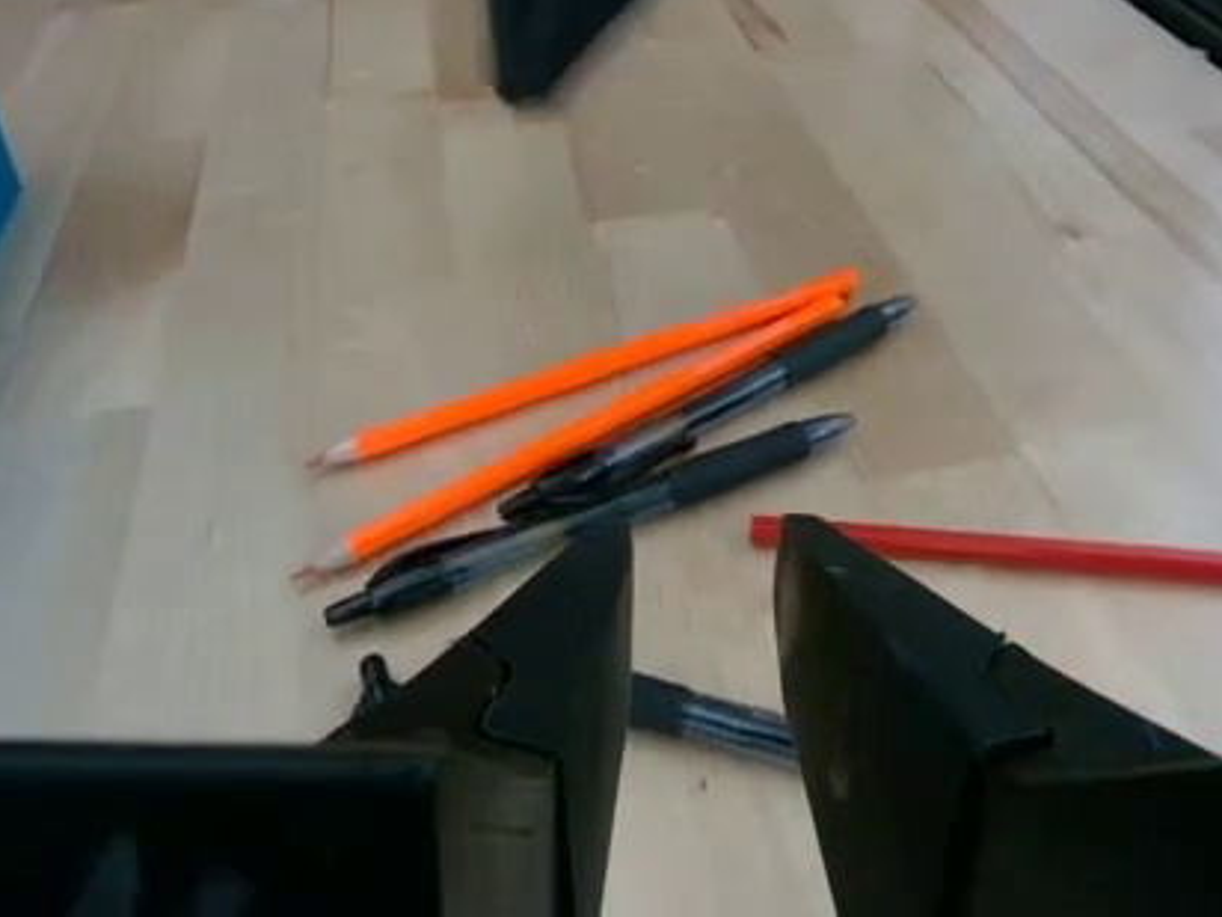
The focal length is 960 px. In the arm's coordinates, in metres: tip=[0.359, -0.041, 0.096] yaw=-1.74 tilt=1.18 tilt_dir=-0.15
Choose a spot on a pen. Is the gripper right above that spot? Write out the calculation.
Pen: pixel (683, 719)
Going straight down, the gripper lands at: (697, 902)
Offset right in the image ≈ -0.001 m
Offset up in the image ≈ 0.034 m
Image right, in the arm's axes = (cos(yaw), sin(yaw)) = (cos(-1.74), sin(-1.74)) = (-0.168, -0.986)
Image up, in the arm's axes = (-sin(yaw), cos(yaw)) = (0.986, -0.168)
Move = offset right × image right + offset up × image up = -0.001 × (-0.168, -0.986) + 0.034 × (0.986, -0.168) = (0.034, -0.005) m
New position = tip + move = (0.359, -0.041) + (0.034, -0.005) = (0.393, -0.046) m
Length of the move = √(0.034² + (-0.005)²) = 0.034 m
Lined up (within 0.02 m)? 0.034 ≥ 0.02, so no
